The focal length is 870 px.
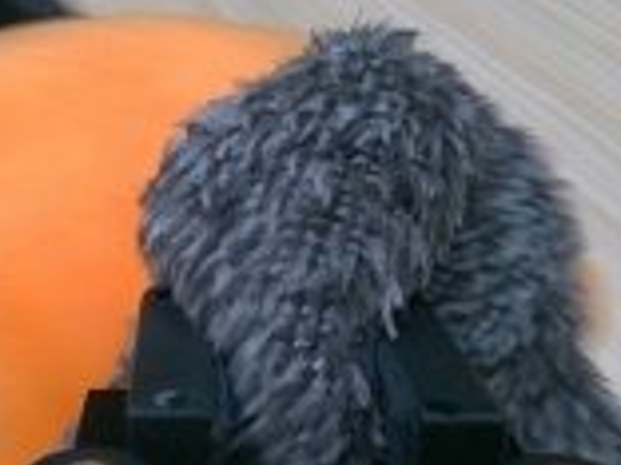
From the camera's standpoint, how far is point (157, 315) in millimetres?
88

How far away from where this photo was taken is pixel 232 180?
0.299 feet

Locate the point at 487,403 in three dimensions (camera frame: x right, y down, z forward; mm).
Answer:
(15, 14, 74)

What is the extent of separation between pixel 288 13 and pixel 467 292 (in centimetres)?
24.8

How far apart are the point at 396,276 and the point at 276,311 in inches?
0.52

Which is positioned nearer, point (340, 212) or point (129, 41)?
point (340, 212)

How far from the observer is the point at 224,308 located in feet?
0.28

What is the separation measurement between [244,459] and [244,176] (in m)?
0.03

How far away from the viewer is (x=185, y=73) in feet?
0.42

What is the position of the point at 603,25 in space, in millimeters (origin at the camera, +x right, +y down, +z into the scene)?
(99, -71, 319)

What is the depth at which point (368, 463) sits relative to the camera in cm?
8.0

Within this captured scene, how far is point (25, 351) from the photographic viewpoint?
0.367 ft

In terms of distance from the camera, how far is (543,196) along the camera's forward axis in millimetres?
108

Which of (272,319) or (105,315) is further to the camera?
(105,315)

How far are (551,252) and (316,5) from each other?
9.65 inches

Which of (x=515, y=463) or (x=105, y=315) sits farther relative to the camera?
(x=105, y=315)

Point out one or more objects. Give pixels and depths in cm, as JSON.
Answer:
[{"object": "grey furry cloth", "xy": [344, 200], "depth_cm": 8.9}]

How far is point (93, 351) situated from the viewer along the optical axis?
0.357 ft
